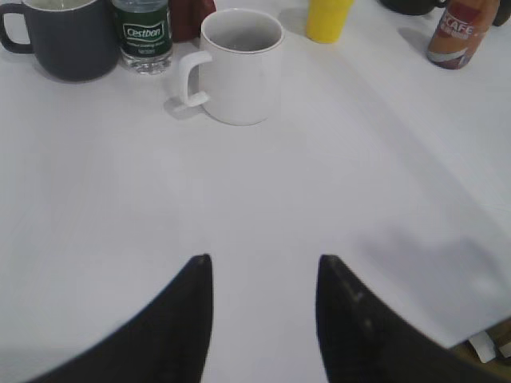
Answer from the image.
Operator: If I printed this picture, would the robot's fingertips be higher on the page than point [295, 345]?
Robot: yes
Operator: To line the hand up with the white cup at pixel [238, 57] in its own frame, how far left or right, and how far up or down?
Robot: left by 21 mm, up by 49 mm
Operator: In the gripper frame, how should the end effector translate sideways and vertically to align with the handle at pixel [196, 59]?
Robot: left by 60 mm, up by 47 mm
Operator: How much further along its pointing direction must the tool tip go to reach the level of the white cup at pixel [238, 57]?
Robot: 276 mm
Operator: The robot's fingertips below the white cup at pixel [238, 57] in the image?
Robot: yes
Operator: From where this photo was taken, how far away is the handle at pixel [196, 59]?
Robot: 366 mm
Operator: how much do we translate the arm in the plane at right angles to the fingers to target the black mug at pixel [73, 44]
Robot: left by 189 mm, up by 58 mm
